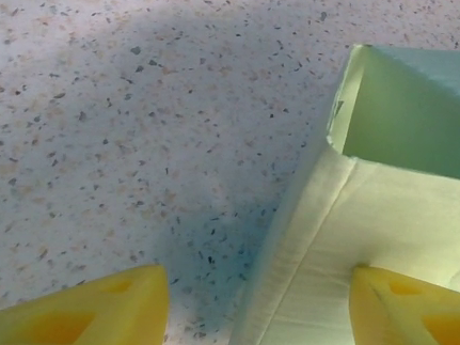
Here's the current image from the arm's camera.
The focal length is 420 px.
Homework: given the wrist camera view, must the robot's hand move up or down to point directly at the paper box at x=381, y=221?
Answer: up
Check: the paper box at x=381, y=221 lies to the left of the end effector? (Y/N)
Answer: N
